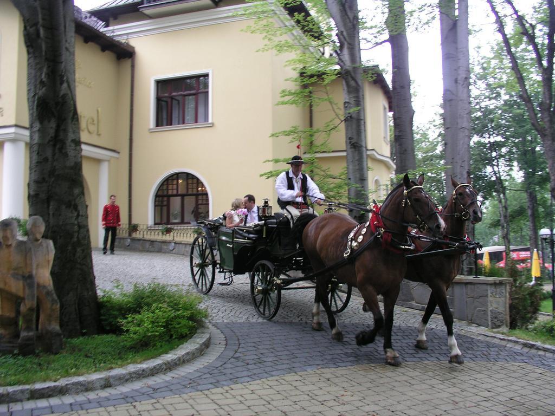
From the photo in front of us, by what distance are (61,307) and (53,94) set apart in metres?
2.59

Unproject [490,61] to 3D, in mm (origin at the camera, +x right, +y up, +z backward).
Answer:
(8788, 6057, -19594)

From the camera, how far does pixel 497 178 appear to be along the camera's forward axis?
1052 inches

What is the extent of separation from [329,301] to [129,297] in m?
3.52

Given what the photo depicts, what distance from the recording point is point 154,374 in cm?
498

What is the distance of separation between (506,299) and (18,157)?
48.2ft

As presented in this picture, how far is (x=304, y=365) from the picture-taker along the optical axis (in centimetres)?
549

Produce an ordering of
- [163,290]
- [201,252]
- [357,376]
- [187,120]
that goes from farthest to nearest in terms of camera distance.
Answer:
[187,120] → [201,252] → [163,290] → [357,376]

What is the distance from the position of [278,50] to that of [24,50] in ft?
30.6

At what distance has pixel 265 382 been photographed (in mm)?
4898

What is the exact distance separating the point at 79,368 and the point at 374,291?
331 centimetres

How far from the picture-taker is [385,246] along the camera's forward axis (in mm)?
5605

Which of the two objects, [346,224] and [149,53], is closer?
[346,224]

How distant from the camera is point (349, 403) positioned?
4387 millimetres

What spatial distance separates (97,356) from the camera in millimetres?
5098

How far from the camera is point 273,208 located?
1738cm

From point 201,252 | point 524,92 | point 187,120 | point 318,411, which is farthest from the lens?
point 187,120

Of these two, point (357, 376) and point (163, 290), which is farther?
point (163, 290)

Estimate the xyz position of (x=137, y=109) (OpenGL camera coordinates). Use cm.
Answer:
(-579, 411, -1969)

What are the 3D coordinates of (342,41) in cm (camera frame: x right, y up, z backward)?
(139, 355, -1012)

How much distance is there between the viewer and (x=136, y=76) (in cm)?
1972

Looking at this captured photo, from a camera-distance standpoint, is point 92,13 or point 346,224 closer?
point 346,224

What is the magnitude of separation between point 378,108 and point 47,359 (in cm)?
1841
